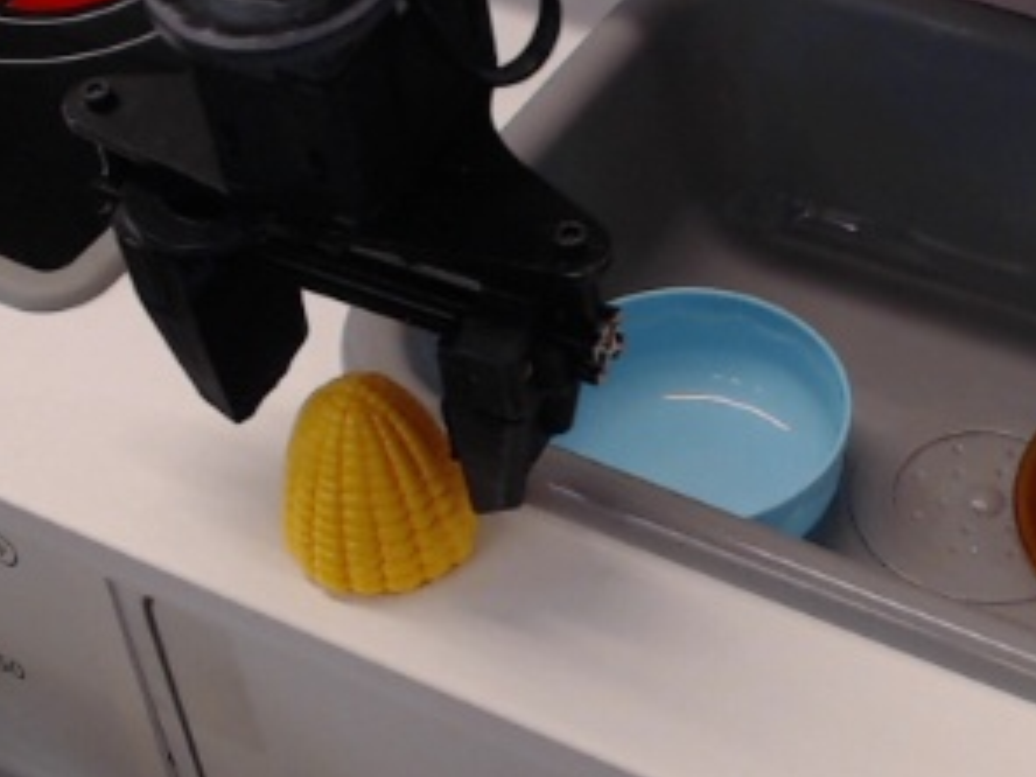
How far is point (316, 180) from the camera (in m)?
0.335
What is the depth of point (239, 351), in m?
0.396
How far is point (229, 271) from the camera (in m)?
0.384
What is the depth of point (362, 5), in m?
0.308
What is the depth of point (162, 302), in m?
0.377
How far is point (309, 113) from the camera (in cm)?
32.2
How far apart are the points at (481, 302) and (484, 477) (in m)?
0.040
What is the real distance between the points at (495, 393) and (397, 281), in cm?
2.6
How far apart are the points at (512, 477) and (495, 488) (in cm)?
0.6
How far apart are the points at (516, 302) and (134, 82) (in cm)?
8.1
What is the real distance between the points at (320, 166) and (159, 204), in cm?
5.0
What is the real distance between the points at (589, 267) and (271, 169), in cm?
5.3
